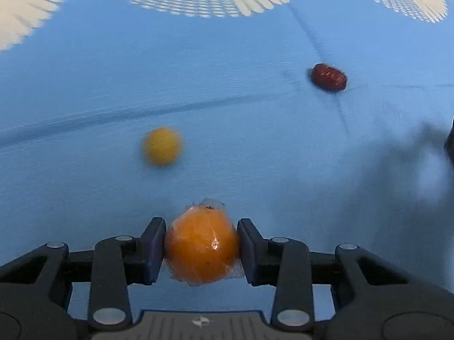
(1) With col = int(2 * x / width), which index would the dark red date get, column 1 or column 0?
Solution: column 1
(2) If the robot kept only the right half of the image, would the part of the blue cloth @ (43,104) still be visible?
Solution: no
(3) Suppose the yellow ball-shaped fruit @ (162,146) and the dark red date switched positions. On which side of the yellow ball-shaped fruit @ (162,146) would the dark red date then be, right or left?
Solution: left
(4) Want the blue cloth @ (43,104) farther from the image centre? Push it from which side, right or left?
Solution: right
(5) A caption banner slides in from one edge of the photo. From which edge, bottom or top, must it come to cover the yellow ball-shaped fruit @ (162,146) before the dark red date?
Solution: bottom
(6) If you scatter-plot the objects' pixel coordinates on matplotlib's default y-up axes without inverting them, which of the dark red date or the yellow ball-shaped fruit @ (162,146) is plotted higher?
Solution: the yellow ball-shaped fruit
